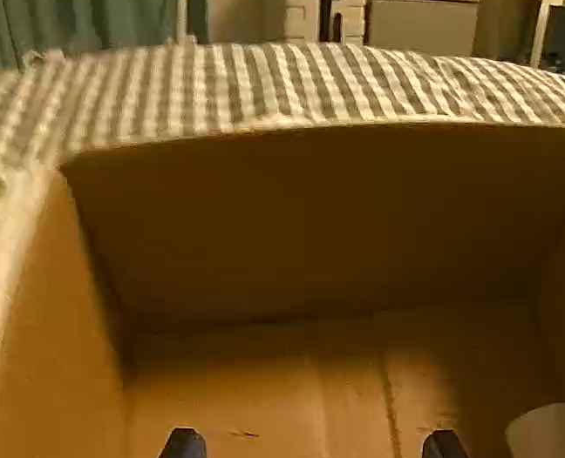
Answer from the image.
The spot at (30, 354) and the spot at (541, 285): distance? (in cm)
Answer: 22.8 cm
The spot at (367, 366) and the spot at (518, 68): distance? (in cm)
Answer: 41.2 cm
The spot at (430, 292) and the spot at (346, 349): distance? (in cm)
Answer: 4.9 cm
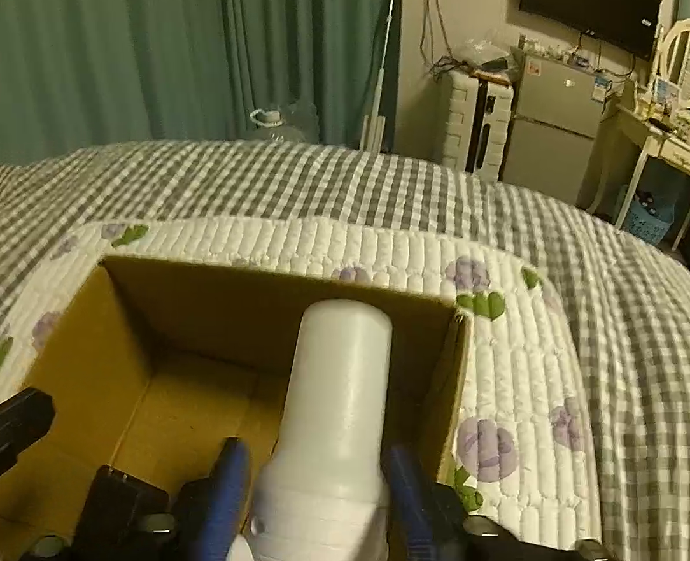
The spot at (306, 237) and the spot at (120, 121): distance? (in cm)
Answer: 127.6 cm
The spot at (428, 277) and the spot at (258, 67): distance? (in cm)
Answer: 206.3 cm
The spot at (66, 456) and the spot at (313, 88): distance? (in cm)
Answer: 215.0 cm
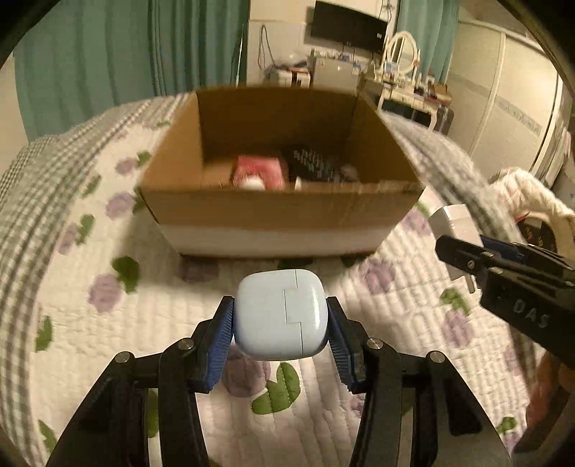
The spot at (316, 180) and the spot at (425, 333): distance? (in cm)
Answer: 19.8 cm
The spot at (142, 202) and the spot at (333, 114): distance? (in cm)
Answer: 27.4 cm
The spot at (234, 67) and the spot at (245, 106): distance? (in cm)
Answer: 200.5 cm
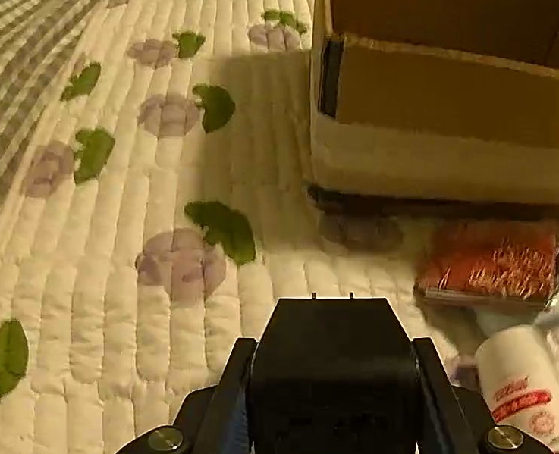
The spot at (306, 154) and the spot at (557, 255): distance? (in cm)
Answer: 15.1 cm
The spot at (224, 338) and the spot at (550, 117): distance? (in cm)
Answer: 17.4 cm
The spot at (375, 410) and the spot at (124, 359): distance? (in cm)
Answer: 12.1 cm
